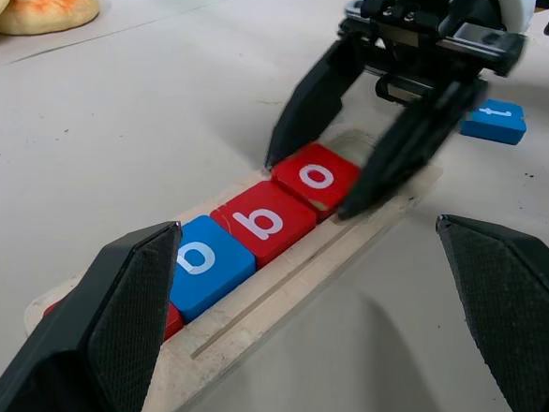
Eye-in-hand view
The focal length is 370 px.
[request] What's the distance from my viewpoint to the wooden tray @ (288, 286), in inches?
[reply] Around 5.2 in
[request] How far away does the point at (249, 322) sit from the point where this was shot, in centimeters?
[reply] Around 12.2 cm
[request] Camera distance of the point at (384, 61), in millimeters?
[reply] Around 177 mm
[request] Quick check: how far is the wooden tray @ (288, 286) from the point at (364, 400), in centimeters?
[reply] Around 4.4 cm
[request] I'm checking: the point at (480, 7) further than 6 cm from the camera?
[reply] Yes
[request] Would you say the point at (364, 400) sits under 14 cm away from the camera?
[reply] Yes
